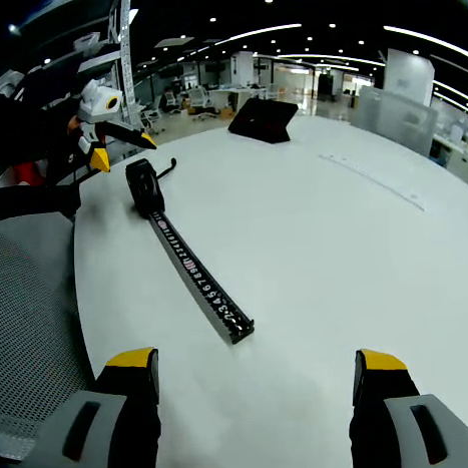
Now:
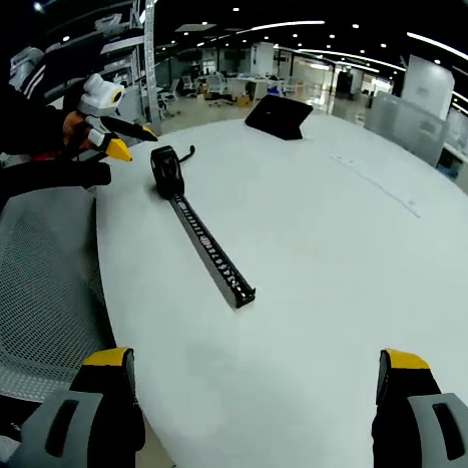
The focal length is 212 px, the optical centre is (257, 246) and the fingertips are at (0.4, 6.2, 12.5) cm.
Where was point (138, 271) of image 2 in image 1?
[119, 303]
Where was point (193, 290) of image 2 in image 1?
[180, 324]
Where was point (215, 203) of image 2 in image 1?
[200, 219]
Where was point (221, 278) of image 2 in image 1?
[211, 308]
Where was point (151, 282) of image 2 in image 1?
[132, 317]
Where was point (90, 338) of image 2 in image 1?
[72, 384]
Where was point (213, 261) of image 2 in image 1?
[200, 287]
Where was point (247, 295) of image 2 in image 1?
[244, 327]
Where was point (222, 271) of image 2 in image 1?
[212, 299]
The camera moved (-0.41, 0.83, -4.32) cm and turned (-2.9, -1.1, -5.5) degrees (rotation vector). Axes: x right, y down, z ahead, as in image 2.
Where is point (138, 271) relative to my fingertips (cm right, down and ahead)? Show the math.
Same point in image 1: (119, 303)
Lens distortion: too large to triangulate
Depth by eye: about 24.6 cm
Right of the camera: about -15.5 cm
Down from the camera: about 3.2 cm
From the fingertips = (right, down, depth) - fingertips = (-15.5, 3.2, 24.6) - (0.4, 6.2, 12.5) = (-15.9, -3.0, 12.1) cm
Would closing now pinch that exact spot? no
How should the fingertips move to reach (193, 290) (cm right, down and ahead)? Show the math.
Same point in image 1: (180, 324)
Lens distortion: too large to triangulate
Depth by eye: about 23.6 cm
Right of the camera: about -7.4 cm
Down from the camera: about 5.0 cm
From the fingertips = (right, down, depth) - fingertips = (-7.4, 5.0, 23.6) - (0.4, 6.2, 12.5) = (-7.8, -1.2, 11.1) cm
Would closing now pinch that exact spot? no
